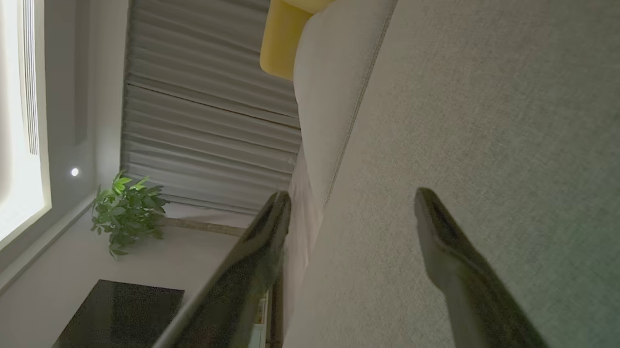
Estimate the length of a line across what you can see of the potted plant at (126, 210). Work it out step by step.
Actual span ≈ 68.2 cm
Endpoints: (113, 179), (139, 239)
Apparent span = √((139 − 113)² + (239 − 179)²) = 65 px
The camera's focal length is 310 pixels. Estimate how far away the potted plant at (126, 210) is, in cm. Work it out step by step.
Depth = focal length × actual span / apparent span = 310 × 68.2 / 65 = 325.3 cm
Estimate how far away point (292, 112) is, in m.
3.733
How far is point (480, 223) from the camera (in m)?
0.159
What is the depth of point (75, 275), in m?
2.641
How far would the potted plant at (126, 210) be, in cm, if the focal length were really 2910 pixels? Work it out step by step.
Depth = focal length × actual span / apparent span = 2910 × 68.2 / 65 = 3053.3 cm
